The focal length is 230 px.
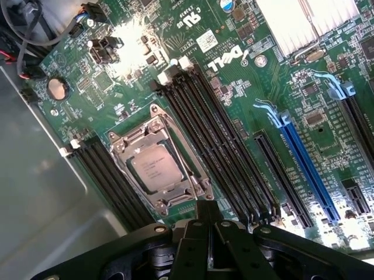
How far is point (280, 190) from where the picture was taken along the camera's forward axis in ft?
0.627

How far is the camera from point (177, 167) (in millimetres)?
205

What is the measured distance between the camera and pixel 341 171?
0.171m

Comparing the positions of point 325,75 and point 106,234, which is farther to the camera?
point 106,234

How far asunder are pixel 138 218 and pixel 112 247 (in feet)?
0.551

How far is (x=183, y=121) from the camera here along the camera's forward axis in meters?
0.192

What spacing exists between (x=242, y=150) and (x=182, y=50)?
9.1cm

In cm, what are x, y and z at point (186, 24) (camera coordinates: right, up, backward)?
(0.0, 8.7, -16.8)

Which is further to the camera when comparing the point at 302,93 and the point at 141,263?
the point at 302,93

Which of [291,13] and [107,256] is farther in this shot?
[291,13]

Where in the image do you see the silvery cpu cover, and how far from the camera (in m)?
(175, 149), 0.201 m

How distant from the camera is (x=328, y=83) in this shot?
142 mm

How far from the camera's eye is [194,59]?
0.575 ft

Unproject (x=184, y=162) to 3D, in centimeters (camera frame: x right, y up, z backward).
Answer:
(-0.1, -1.8, -20.3)

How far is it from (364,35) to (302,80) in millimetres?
41

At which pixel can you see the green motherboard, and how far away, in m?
[245,87], 0.171 m

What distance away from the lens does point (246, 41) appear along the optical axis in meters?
0.160

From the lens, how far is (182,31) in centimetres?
17.1

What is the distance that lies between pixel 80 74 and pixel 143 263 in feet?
0.593
